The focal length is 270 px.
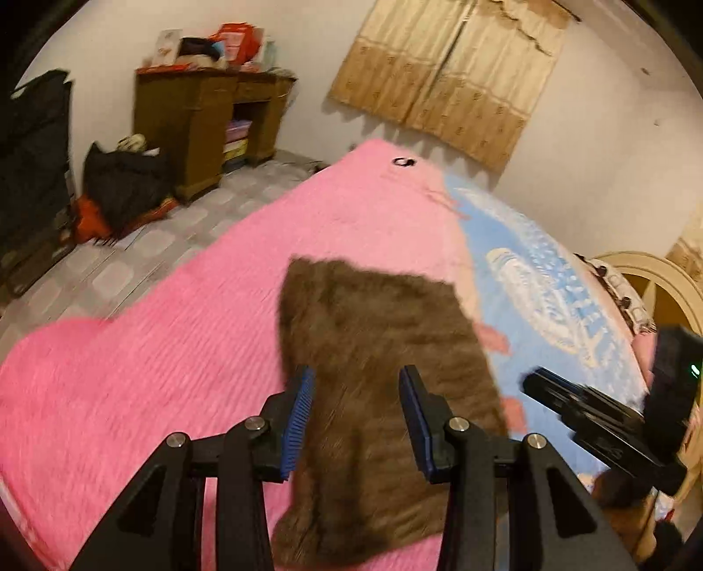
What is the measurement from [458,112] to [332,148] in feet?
3.308

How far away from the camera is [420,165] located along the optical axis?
36.96 inches

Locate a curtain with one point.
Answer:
(448, 70)

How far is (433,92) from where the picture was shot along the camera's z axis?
1.405 m

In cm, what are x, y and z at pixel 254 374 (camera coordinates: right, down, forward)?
(-6.7, 4.8, 16.9)

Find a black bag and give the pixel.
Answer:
(122, 185)

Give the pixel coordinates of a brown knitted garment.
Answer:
(378, 352)

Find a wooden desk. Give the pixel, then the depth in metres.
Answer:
(197,119), 0.905 metres

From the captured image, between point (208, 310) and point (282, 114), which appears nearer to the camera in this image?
point (208, 310)

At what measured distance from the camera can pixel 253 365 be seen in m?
0.173

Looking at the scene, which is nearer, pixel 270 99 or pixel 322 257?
pixel 322 257

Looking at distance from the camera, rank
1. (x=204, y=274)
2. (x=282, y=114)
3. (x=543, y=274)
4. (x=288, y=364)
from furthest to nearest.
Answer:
(x=282, y=114)
(x=543, y=274)
(x=204, y=274)
(x=288, y=364)

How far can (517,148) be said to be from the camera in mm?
1535

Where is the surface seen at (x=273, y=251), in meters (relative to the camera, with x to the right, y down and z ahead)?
(-0.081, -0.052, 0.263)

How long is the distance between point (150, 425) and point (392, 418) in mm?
159

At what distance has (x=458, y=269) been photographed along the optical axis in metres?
0.386

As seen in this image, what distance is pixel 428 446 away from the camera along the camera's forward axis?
0.222 ft

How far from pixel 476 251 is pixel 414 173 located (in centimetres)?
42.7

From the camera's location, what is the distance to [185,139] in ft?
3.103

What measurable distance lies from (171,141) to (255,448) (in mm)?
1531

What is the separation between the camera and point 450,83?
1330 mm
